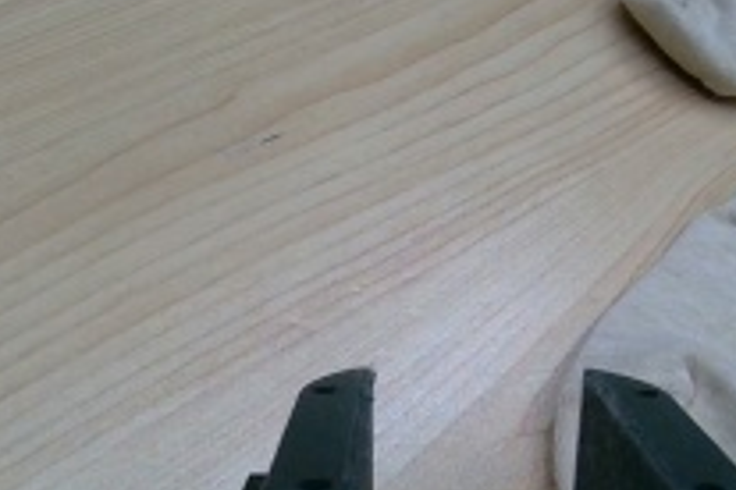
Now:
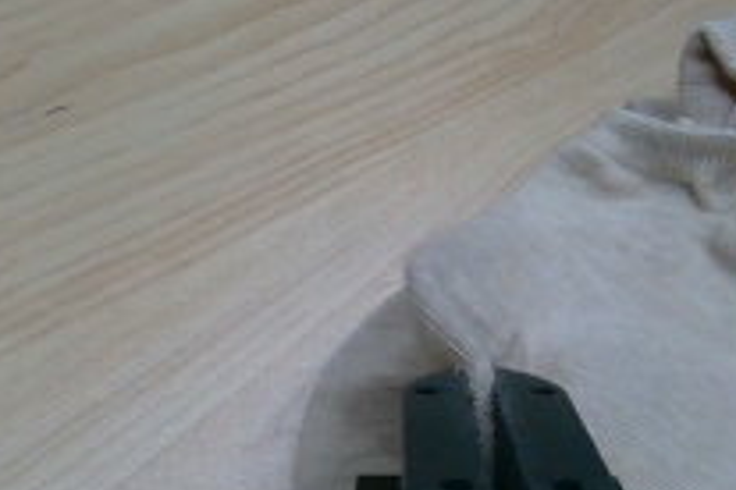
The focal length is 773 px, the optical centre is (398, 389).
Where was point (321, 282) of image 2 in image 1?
[537, 297]
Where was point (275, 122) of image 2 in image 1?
[468, 150]
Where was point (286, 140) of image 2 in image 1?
[481, 166]
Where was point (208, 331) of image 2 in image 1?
[444, 341]
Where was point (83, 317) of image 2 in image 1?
[332, 328]
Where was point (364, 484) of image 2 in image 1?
on the gripper
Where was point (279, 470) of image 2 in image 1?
[530, 467]
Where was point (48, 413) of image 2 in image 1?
hidden
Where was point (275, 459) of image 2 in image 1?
[525, 457]
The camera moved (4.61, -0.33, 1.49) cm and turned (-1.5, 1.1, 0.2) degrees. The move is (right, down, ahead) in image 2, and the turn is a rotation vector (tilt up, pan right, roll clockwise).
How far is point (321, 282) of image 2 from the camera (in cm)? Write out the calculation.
In image 1: (537, 297)
Lens distortion: small
Without the rotation = (537, 297) rotated by (1.5, -1.1, -0.2) degrees = (522, 276)
Shift in x = 522 − 321 = 201 px
Pixels from centre = 522 − 398 = 124 px
Depth = (focal length × move right − pixels from centre × move ahead) ÷ shift = (773 × 4.61 − 124 × 1.49) ÷ 201 = (3563.53 − 184.76) ÷ 201 = 3378.77 ÷ 201 = 16.8 cm
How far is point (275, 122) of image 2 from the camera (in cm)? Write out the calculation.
In image 1: (468, 150)
Lens distortion: small
Without the rotation = (468, 150) rotated by (1.5, -1.1, -0.2) degrees = (453, 128)
Shift in x = 453 − 275 = 178 px
Pixels from centre = 453 − 398 = 55 px
Depth = (focal length × move right − pixels from centre × move ahead) ÷ shift = (773 × 4.61 − 55 × 1.49) ÷ 178 = (3563.53 − 81.95) ÷ 178 = 3481.58 ÷ 178 = 19.6 cm
